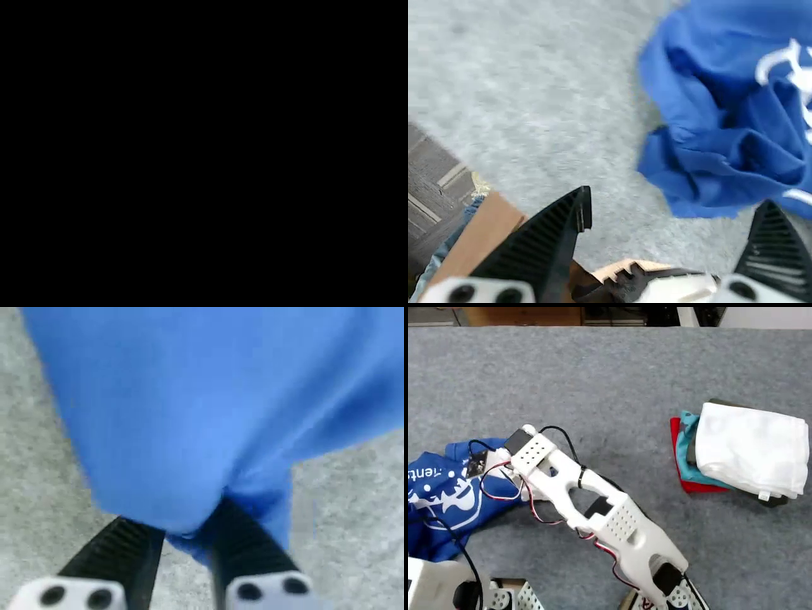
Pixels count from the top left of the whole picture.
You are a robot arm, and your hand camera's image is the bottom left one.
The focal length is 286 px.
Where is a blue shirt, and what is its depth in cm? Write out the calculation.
Pixel: (190, 420)
Endpoints: (67, 428), (394, 428)
Apparent size = 394 - 67 = 327 px
Physical size ≈ 11.8 cm
Distance = focal length · physical size / apparent size = 286 · 11.8 / 327 = 10.3 cm
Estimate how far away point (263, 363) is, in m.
0.091
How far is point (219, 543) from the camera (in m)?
0.095
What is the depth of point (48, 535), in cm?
15.5
